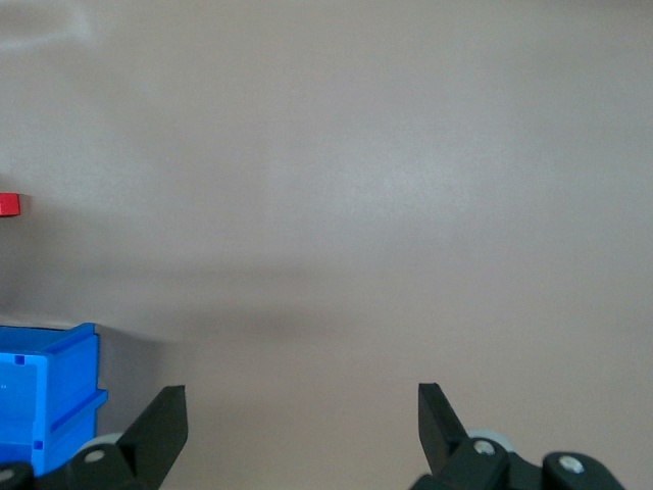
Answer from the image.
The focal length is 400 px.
For this image, determine the depth of the point at (476, 31). Answer in a sentence.
Answer:
Looking through the camera, the point at (476, 31) is about 61.9 cm away.
What is the Euclidean distance between the point at (568, 221) and the red cube @ (8, 204)? Answer in a sentence.
Answer:
The point at (568, 221) and the red cube @ (8, 204) sit about 91.2 cm from each other.
Range to the point at (145, 243)? Answer in a sentence.
Answer:
Relative to the camera, the point at (145, 243) sits at a depth of 66.0 cm.
Tell me the distance between the camera and the point at (636, 393). Answer in a sentence.
Answer:
Seen from the camera, the point at (636, 393) lies at a depth of 66.3 cm.
